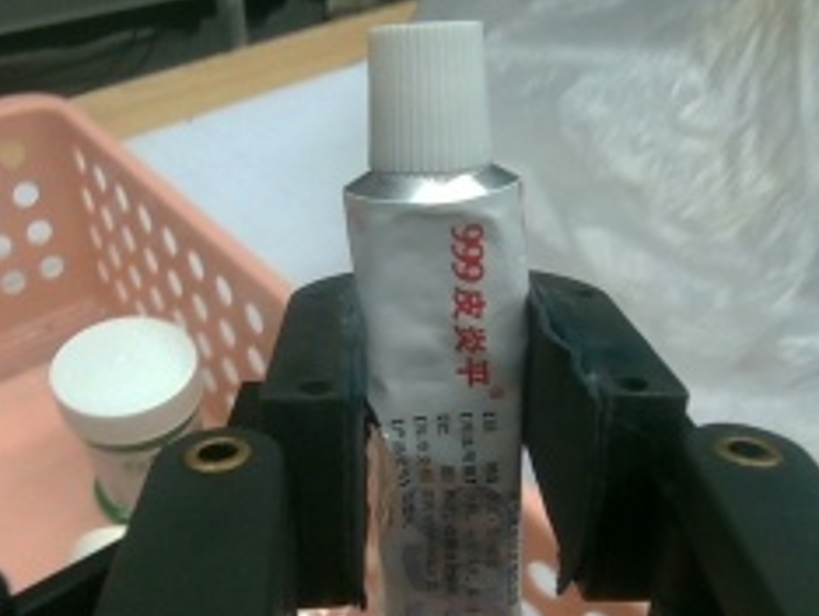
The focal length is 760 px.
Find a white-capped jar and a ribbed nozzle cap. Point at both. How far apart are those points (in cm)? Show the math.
White-capped jar: at (127, 365), depth ≈ 21.1 cm
Ribbed nozzle cap: at (432, 99), depth ≈ 9.6 cm
Offset across the image ≈ 8.6 cm
Depth offset = 21.1 − 9.6 = 11.5 cm
Straight-line distance = √(offset across the image² + depth offset²) = √(8.6² + 11.5²) = 14.4 cm
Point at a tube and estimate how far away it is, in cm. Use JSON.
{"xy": [435, 225], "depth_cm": 9.7}
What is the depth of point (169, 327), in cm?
22.2
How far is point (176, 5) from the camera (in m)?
1.687
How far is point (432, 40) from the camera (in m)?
0.095
